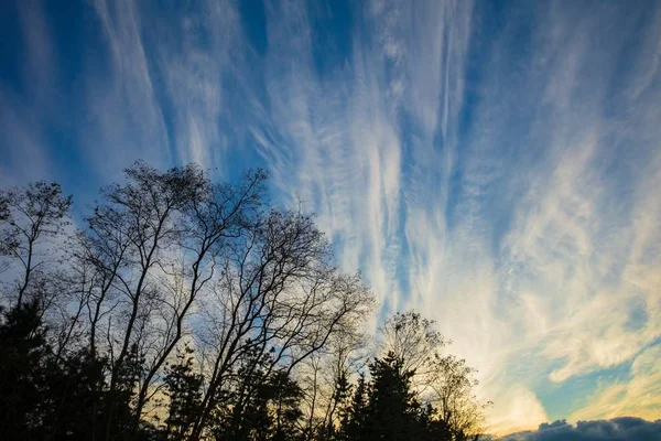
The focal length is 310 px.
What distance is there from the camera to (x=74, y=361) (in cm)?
1554

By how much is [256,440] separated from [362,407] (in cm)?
1089

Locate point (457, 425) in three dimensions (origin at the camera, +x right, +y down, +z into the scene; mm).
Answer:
(15134, 24307, 37188)

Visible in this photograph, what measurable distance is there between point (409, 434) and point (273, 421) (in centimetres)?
1393

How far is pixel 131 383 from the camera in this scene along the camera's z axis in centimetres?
1631

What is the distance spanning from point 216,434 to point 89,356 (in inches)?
478

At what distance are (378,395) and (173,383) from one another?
18.4 meters

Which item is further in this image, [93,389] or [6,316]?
[6,316]

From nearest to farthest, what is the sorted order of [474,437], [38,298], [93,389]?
[93,389], [38,298], [474,437]

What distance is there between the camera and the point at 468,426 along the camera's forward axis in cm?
3809

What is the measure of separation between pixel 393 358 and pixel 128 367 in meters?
20.7

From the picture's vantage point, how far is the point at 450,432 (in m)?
37.9

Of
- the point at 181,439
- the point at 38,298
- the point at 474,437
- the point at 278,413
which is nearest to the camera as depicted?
the point at 181,439

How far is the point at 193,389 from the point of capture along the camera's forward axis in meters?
21.1

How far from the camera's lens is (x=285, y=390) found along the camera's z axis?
13.1 meters

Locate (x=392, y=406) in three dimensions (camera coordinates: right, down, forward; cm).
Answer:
(512, 1527, 2572)

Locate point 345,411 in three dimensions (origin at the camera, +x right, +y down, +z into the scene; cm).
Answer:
(151, 1941, 3175)

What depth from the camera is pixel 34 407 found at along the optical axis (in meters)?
18.8

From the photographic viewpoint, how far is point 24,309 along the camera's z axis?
2112cm

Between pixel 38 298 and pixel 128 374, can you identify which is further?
pixel 38 298

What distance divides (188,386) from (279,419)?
981 cm

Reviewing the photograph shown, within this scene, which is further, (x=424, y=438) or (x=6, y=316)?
(x=424, y=438)

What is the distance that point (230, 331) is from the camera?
13695mm
